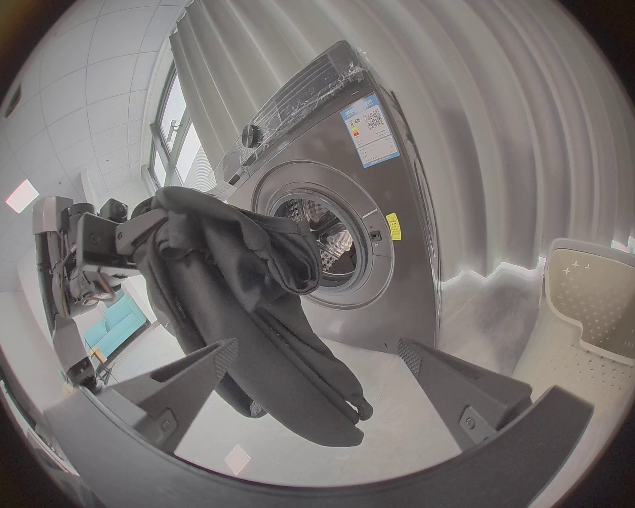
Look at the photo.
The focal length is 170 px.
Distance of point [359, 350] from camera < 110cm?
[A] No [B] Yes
B
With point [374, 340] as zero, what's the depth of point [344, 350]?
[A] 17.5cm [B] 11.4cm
B
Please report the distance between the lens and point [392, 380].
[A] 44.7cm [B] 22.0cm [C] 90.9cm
A
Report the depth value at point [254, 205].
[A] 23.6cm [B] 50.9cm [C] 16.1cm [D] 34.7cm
B
